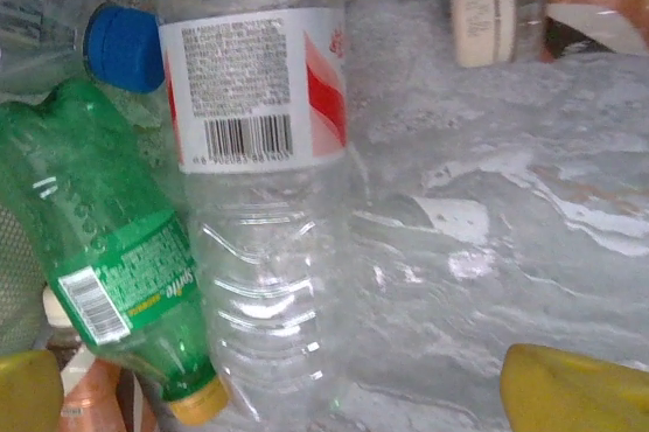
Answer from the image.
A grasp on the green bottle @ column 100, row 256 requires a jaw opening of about 2in.
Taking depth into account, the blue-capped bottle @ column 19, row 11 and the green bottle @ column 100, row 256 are 4in apart.
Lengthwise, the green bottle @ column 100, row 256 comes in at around 6in.
